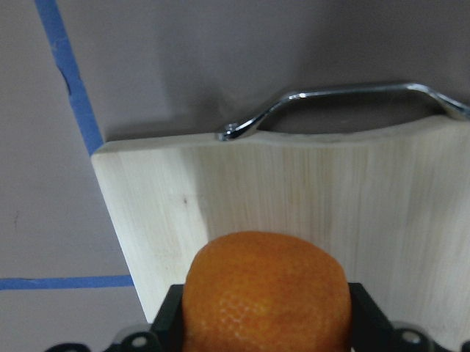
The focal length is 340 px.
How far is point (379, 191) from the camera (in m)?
0.168
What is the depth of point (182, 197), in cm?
17.9
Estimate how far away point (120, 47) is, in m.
0.159
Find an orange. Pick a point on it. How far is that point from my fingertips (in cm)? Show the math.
Where the fingertips would meet: pixel (263, 298), depth ≈ 16.0 cm
Orange: pixel (263, 291), depth ≈ 12.3 cm
Ahead = object depth − fingertip depth = 12.3 − 16.0 = -3.7 cm
Right of the fingertips ≈ -0.3 cm
Down from the fingertips ≈ -1.6 cm
Distance = √(ahead² + right² + down²) = √((-3.7)² + (-0.3)² + (-1.6)²) = 4.0 cm
